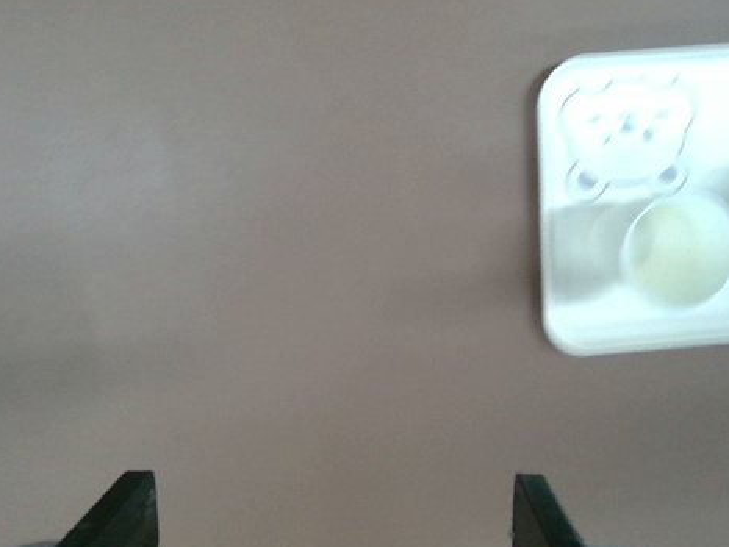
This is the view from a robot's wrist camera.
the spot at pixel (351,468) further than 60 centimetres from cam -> No
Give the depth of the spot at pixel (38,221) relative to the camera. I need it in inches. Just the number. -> 18
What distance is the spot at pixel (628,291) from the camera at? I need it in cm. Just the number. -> 47
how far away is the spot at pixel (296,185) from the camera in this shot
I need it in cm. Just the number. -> 45
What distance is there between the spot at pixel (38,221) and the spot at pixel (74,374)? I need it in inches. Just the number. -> 5
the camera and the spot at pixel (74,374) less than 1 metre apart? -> Yes
